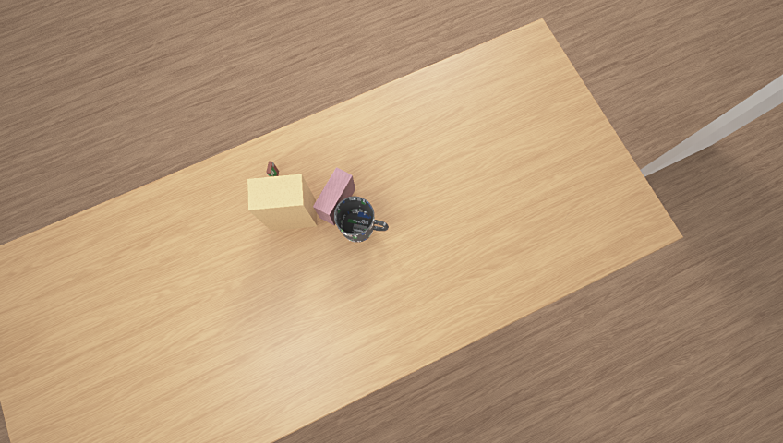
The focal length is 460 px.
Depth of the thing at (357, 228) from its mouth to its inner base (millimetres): 96 mm
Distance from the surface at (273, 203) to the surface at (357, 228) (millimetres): 228 mm
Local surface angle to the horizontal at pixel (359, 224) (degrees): 0 deg
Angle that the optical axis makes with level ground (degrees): 76 deg
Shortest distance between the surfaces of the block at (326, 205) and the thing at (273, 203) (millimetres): 7 mm
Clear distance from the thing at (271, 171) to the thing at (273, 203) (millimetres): 52 mm
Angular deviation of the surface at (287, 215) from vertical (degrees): 0 deg
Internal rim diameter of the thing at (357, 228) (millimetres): 80 mm
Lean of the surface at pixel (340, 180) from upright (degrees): 90 deg
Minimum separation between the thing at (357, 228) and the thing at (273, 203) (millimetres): 50 mm
